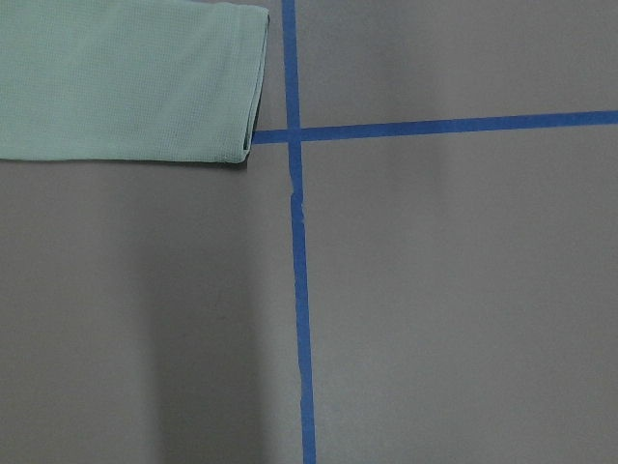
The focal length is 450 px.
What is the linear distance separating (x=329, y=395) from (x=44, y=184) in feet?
0.912

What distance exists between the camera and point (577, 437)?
344 mm

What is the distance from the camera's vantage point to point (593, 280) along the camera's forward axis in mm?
341

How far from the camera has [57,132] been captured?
1.138 ft

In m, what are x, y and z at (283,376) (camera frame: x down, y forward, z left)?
(0.114, 0.350, 0.021)

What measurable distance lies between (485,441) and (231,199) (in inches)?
10.76

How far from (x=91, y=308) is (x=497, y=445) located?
33.5 centimetres

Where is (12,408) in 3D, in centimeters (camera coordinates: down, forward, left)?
(14.2, 35.6, 23.9)

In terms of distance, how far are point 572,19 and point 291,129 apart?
229 millimetres

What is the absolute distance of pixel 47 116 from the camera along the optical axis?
1.138 feet

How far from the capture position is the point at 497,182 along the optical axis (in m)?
0.342

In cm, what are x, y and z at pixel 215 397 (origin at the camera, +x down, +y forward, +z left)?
(13.2, 35.2, 7.4)

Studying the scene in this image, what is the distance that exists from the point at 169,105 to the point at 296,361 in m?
0.222

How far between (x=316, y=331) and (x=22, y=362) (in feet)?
0.769

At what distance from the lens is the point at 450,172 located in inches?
13.49

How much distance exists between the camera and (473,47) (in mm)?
340

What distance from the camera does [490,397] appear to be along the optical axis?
34.9cm

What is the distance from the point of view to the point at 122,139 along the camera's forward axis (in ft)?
1.134
